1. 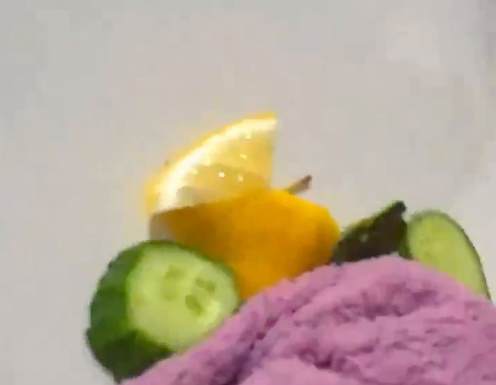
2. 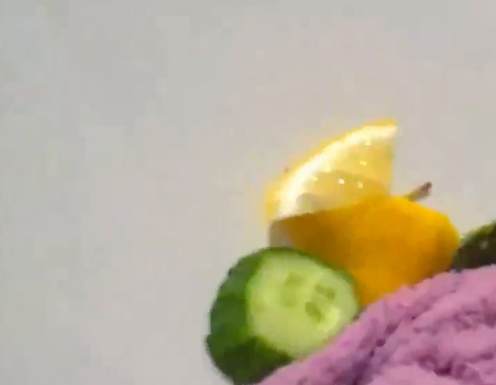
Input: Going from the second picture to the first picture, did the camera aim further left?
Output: no
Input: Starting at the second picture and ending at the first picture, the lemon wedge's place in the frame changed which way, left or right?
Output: left
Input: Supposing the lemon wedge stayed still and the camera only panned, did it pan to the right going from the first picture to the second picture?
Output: no
